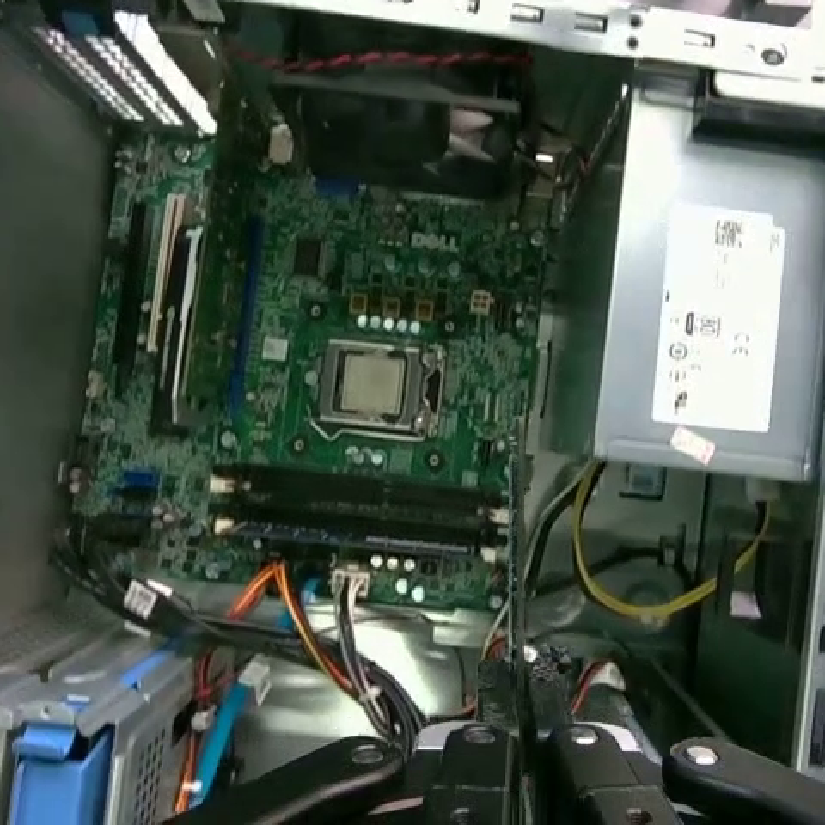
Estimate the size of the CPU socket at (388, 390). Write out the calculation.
Actual span ≈ 6.6 cm
Endpoints: (320, 385), (440, 394)
Span in the image = √((440 − 320)² + (394 − 385)²) = 120 px
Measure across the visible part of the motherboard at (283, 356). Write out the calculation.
Actual span ≈ 24.4 cm
Endpoints: (96, 330), (532, 391)
Span in the image = √((532 − 96)² + (391 − 330)²) = 440 px
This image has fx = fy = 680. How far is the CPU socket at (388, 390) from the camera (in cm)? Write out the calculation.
Distance from the camera = focal length × actual span ÷ span in the image = 680 × 6.6 ÷ 120 = 37.4 cm
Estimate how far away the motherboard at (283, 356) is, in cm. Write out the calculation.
Distance from the camera = focal length × actual span ÷ span in the image = 680 × 24.4 ÷ 440 = 37.7 cm
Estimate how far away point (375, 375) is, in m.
0.374
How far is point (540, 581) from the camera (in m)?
0.391
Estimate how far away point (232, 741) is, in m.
0.367
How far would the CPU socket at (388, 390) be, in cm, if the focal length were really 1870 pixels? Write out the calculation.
Distance from the camera = focal length × actual span ÷ span in the image = 1870 × 6.6 ÷ 120 = 102.8 cm
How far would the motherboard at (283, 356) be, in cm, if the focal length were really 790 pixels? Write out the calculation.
Distance from the camera = focal length × actual span ÷ span in the image = 790 × 24.4 ÷ 440 = 43.8 cm
